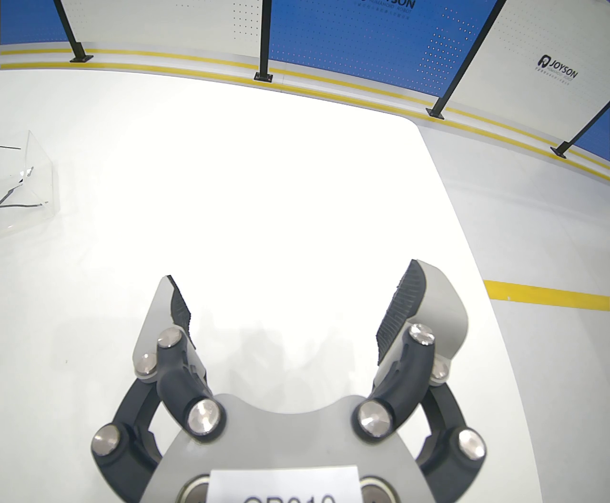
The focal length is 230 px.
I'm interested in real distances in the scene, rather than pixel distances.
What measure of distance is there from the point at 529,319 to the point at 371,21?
177.5 cm

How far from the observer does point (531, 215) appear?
1295 millimetres

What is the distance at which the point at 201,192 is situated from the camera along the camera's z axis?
0.268 m

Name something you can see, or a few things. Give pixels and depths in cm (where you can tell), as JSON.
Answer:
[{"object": "white sticker", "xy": [284, 483], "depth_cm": 4.8}, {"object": "partition panel", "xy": [557, 67]}]

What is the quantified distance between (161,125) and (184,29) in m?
1.613

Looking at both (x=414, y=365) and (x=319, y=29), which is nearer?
(x=414, y=365)

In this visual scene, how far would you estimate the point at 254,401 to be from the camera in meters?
0.163

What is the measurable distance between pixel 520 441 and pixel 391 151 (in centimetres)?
36.5

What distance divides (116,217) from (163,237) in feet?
0.199

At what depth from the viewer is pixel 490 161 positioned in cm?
154.9

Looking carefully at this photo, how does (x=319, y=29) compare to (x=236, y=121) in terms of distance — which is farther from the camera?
(x=319, y=29)

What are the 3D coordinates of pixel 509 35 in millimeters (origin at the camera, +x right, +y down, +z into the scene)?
(1476, -1500, 1324)

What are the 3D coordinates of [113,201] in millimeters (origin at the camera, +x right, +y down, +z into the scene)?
(-199, -56, 249)

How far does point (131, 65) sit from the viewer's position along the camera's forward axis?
1363 mm

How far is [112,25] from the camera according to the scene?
1.254 meters

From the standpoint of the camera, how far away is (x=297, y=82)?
145.9 centimetres

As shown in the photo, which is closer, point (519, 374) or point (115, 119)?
point (115, 119)

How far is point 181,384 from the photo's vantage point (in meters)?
0.069
